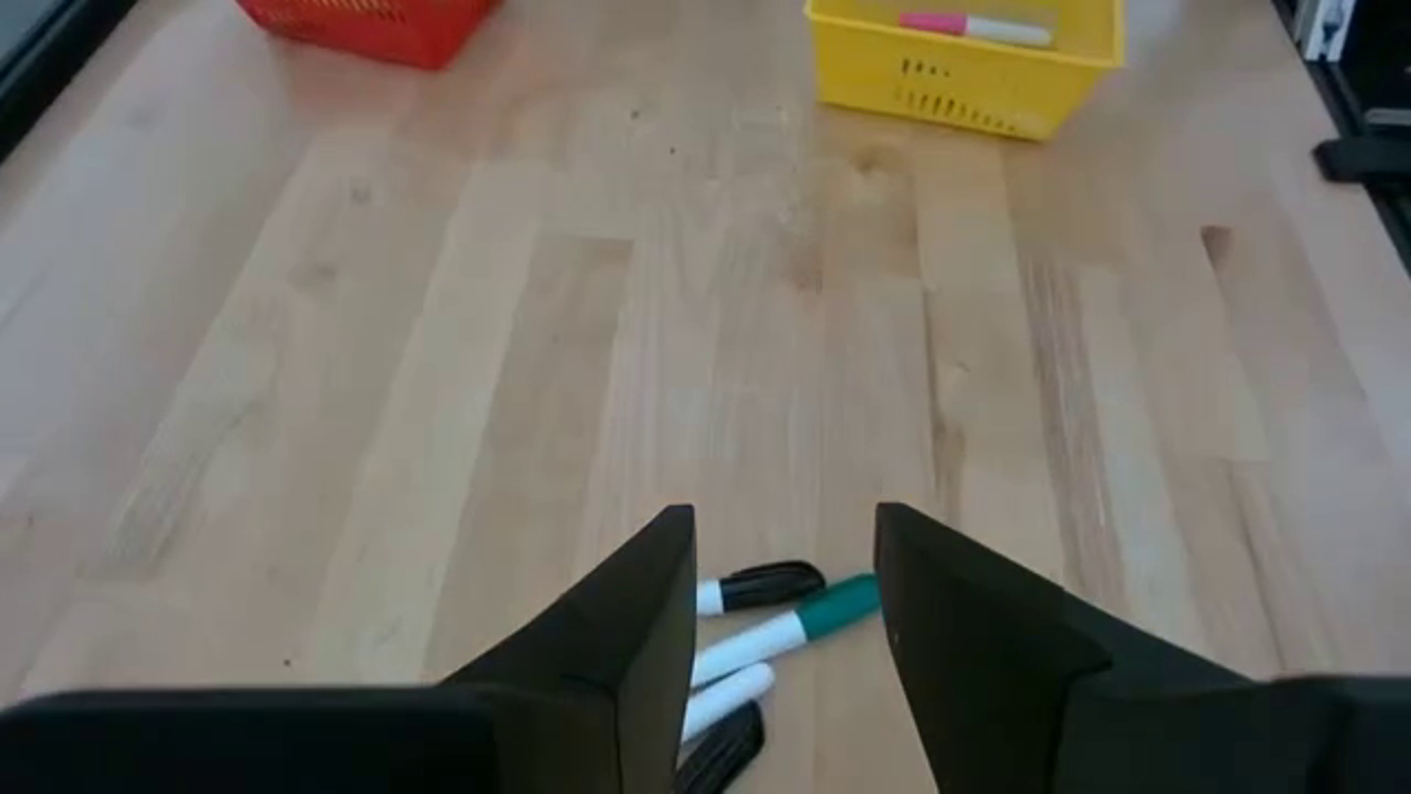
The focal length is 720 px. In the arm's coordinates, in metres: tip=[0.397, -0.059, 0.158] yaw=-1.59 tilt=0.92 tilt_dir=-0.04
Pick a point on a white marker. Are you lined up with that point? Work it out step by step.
White marker: at (746, 684)
Where the gripper would land, going straight down: (729, 706)
Offset right in the picture: about 0.006 m
Offset up in the picture: about 0.007 m
Picture right, in the arm's axes = (cos(yaw), sin(yaw)) = (cos(-1.59), sin(-1.59)) = (-0.019, -1.000)
Picture up, in the arm's axes = (-sin(yaw), cos(yaw)) = (1.000, -0.019)
Move = offset right * picture right + offset up * picture up = 0.006 * (-0.019, -1.000) + 0.007 * (1.000, -0.019) = (0.007, -0.006) m
Goal = tip + move = (0.397, -0.059) + (0.007, -0.006) = (0.404, -0.065) m
Length of the move = sqrt(0.007^2 + (-0.006)^2) = 0.009 m
Lined up (within 0.02 m)? 0.009 < 0.02, so yes
